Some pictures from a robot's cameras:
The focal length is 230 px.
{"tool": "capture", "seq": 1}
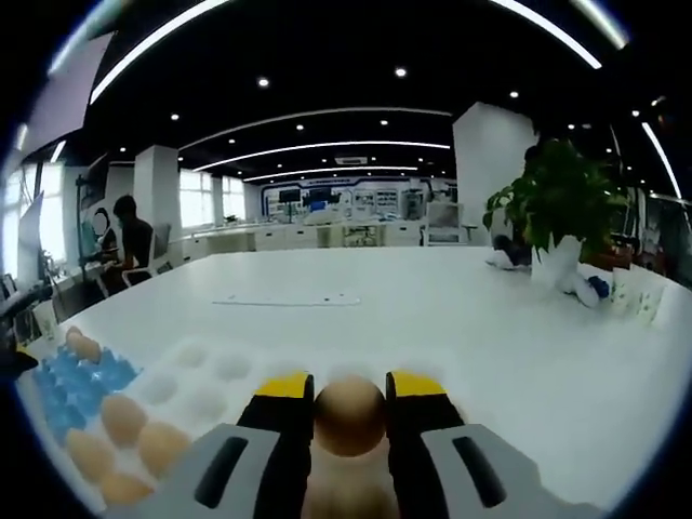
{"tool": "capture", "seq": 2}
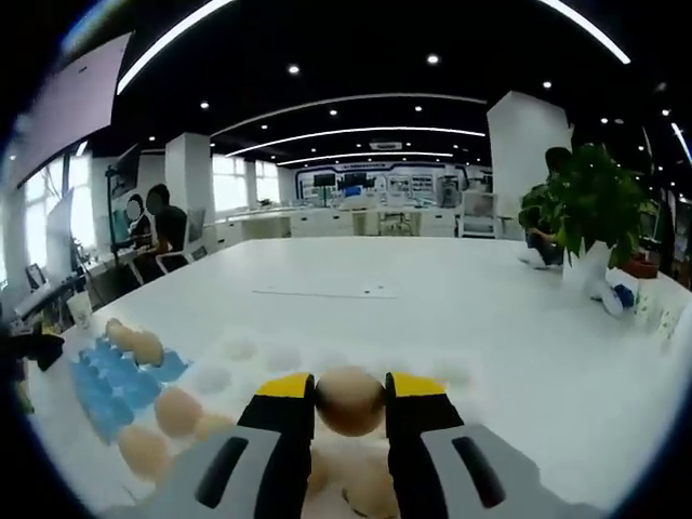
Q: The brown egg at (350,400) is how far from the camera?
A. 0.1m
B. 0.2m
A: A
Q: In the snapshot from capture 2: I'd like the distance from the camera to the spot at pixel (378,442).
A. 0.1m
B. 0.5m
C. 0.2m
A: A
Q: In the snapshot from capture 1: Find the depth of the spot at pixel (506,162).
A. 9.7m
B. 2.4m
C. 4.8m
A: B
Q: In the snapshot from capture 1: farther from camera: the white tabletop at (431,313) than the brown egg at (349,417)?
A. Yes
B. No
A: A
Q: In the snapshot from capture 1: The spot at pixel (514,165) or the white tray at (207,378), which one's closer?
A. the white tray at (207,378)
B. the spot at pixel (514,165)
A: A
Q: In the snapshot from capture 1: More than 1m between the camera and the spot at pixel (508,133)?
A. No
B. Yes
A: B
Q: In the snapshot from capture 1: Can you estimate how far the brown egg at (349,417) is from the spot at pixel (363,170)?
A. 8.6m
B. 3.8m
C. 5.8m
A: C
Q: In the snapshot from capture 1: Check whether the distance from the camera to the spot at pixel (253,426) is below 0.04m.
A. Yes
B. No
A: B
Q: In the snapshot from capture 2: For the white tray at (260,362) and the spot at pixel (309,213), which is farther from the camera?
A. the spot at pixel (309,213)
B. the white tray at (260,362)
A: A
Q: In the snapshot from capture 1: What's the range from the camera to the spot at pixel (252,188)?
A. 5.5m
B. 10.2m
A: A
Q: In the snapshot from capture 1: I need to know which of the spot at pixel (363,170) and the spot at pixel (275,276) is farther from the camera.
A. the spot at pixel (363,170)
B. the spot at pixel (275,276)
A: A
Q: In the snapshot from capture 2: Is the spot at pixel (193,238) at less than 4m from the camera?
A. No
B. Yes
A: B
